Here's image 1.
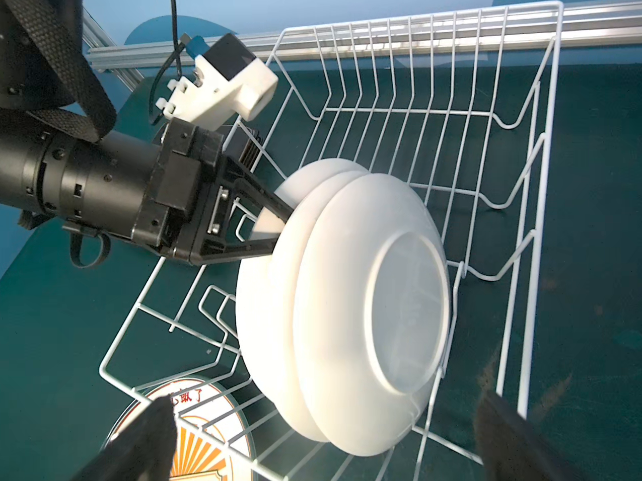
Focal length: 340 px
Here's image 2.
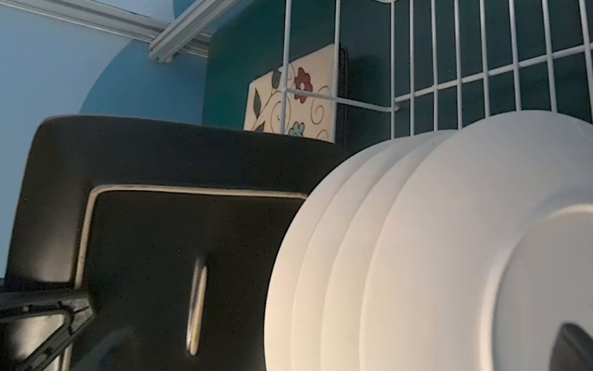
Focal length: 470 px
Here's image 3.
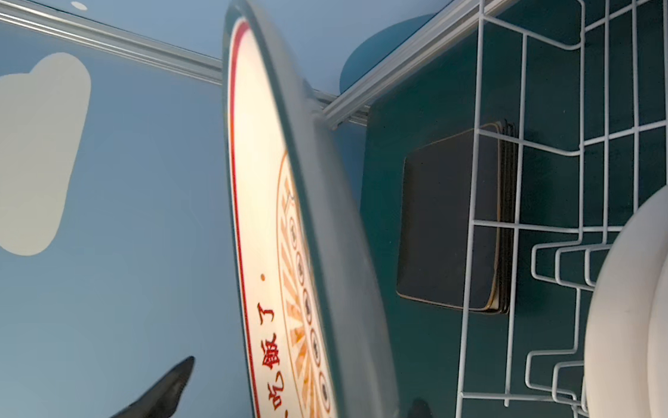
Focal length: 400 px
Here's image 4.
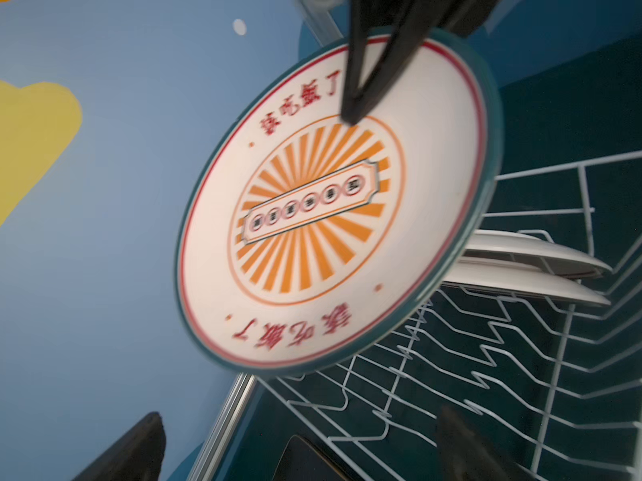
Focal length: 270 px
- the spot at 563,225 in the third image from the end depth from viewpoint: 19.7 centimetres.
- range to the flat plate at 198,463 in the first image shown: 35.9 centimetres.
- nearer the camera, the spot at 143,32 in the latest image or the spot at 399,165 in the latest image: The spot at 399,165 in the latest image.
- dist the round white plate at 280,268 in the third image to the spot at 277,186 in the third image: 3.2 centimetres.
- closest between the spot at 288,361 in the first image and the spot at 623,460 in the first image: The spot at 288,361 in the first image.
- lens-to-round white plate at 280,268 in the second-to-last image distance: 16.5 centimetres.
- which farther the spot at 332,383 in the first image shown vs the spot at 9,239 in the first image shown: The spot at 9,239 in the first image shown.
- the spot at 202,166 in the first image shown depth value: 18.4 centimetres.
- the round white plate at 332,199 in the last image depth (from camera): 16.1 centimetres.
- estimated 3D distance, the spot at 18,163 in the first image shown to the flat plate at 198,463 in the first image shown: 31.4 centimetres.
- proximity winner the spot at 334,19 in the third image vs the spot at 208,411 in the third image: The spot at 334,19 in the third image.
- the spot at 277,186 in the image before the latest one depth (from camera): 15.4 centimetres.
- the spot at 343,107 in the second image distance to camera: 49.3 centimetres.
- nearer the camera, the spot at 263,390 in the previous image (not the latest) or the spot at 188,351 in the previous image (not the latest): The spot at 263,390 in the previous image (not the latest).
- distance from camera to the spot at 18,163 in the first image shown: 17.4 centimetres.
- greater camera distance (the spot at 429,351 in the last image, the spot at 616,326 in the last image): The spot at 429,351 in the last image.
